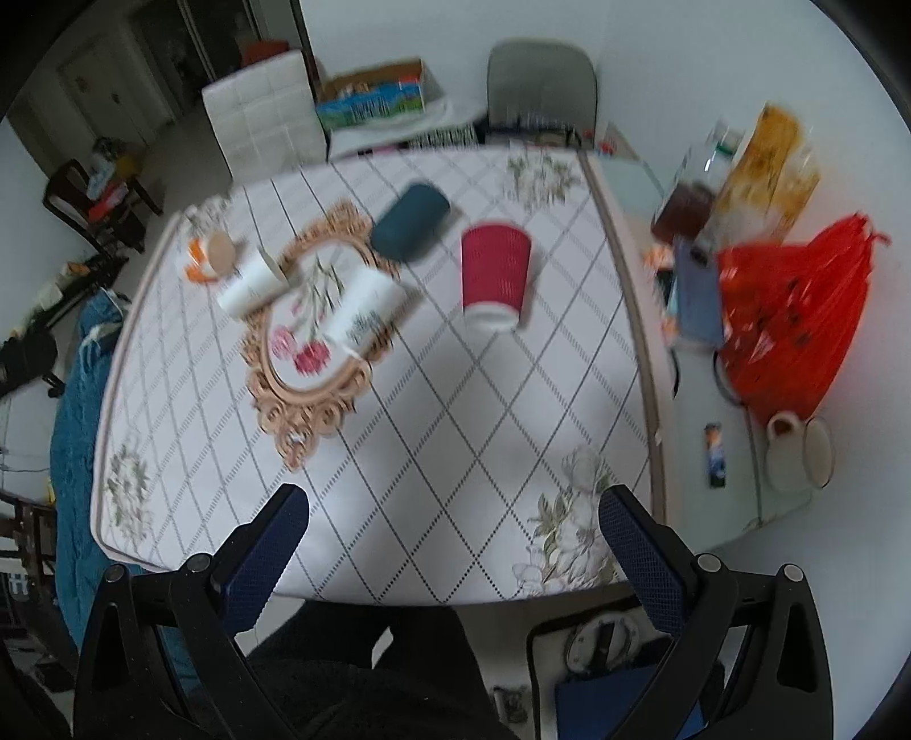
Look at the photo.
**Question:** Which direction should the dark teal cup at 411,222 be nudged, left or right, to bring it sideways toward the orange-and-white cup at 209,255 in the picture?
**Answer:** Left

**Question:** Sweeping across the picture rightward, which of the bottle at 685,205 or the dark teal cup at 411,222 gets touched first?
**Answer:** The dark teal cup

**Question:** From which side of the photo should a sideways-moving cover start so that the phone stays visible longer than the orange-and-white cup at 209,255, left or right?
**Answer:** Left

